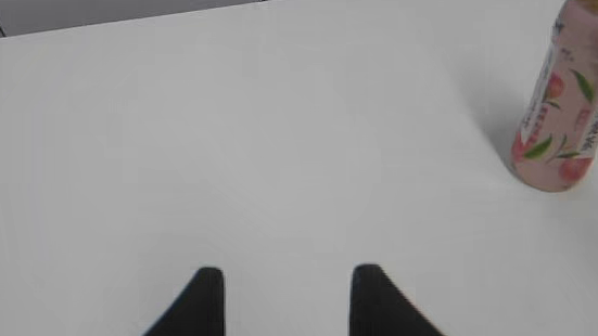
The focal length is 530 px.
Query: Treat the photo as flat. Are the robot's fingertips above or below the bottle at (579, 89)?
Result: below
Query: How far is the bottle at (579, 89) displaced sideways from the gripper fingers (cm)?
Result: right 22
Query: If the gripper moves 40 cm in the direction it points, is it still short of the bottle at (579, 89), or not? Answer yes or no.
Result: no
